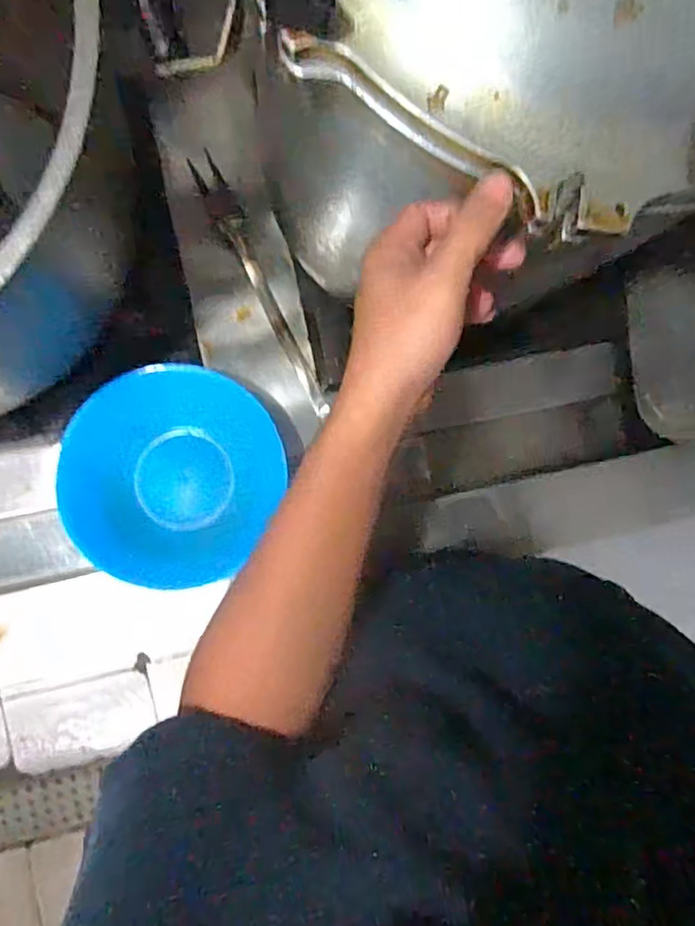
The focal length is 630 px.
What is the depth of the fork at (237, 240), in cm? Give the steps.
Opposite edges: (191, 162), (322, 422)
Actual size ≈ 32.5 cm
Size in pixels = √((322 - 191)² + (422 - 162)²) = 291 px
Depth = focal length × actual size / size in pixels = 630 × 32.5 / 291 = 70.4 cm
